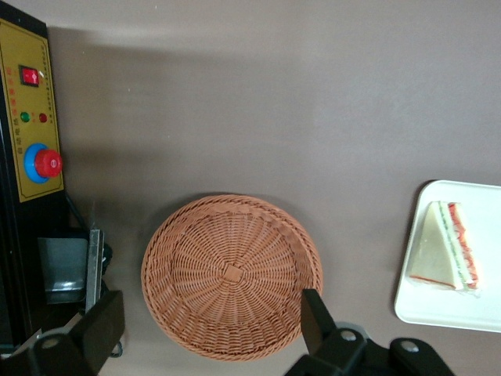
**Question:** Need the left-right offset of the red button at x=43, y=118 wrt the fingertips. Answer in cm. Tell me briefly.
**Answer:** Estimate: 29.5cm to the left.

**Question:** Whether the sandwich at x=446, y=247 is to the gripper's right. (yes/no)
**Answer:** Yes

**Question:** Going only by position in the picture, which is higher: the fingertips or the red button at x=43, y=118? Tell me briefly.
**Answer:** In the picture, the red button at x=43, y=118 appears higher than the fingertips.

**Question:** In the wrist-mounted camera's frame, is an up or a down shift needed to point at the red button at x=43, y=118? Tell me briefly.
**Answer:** Shift up.

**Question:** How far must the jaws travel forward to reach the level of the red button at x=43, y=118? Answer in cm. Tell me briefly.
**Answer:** 30.6cm along the approach axis.

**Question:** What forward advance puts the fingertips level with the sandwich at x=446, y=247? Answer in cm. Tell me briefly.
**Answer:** 28.3cm.

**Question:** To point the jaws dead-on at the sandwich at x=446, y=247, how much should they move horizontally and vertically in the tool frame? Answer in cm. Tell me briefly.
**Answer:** It's 30.8cm to the right and 8.0cm down.

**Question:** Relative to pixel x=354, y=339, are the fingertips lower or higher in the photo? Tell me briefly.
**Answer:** The fingertips are higher in the photo.

